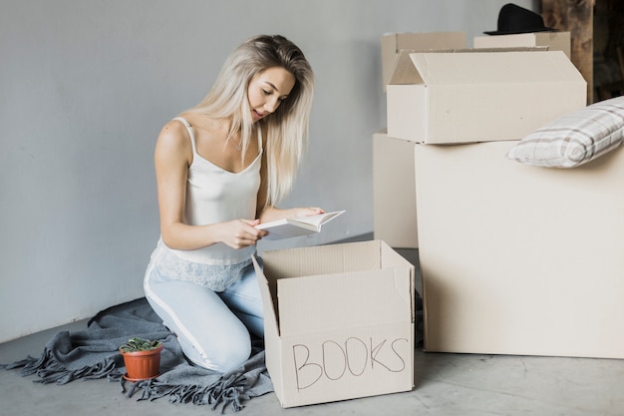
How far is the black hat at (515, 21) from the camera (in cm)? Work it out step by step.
Edges: (483, 33), (551, 28)
Physical size ≈ 35.6 cm
Size in pixels = √((551 - 483)² + (33 - 28)²) = 68 px
Focal length ≈ 760 px
Distance = focal length × physical size / size in pixels = 760 × 35.6 / 68 = 397.9 cm
